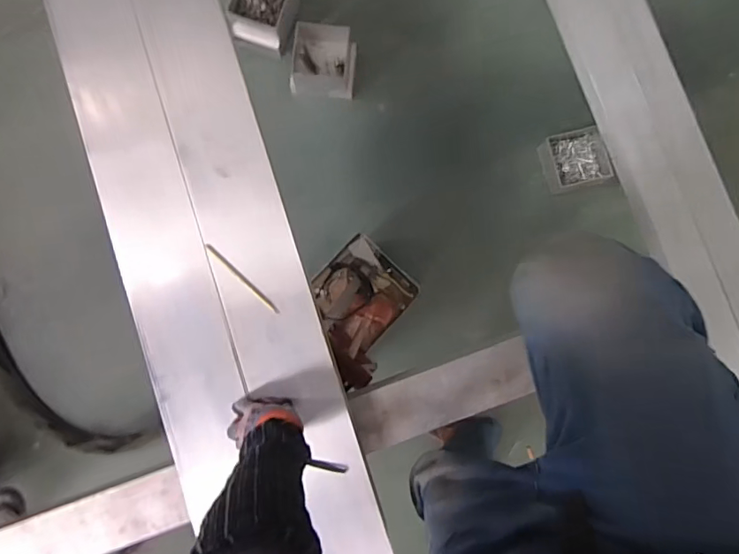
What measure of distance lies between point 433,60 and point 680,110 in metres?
0.763

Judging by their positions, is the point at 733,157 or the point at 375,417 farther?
the point at 733,157

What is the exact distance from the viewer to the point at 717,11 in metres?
1.522

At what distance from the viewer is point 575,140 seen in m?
1.374

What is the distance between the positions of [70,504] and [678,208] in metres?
1.175

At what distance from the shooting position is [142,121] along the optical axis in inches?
33.78

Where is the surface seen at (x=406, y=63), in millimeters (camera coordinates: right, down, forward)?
(107, -628, 1446)

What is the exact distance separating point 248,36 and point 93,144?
727 mm

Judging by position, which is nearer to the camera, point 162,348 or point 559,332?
point 559,332

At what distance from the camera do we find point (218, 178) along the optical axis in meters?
0.844

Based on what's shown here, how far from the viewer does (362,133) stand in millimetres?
1473

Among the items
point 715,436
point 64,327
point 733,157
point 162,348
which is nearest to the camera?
point 715,436

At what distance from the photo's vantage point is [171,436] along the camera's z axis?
81.8 centimetres

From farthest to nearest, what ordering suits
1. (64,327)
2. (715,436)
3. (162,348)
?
1. (64,327)
2. (162,348)
3. (715,436)

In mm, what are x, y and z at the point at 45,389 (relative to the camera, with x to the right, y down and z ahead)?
(-887, 307, 1345)

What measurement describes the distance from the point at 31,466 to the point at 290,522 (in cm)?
128.6

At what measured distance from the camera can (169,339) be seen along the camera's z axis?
0.822 metres

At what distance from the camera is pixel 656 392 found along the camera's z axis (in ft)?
1.344

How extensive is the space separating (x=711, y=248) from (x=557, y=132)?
2.168 ft

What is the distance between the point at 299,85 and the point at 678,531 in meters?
1.361

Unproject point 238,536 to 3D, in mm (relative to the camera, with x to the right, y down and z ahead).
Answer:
(-109, 216, 408)

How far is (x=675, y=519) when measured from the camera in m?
0.389

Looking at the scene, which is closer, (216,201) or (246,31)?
(216,201)
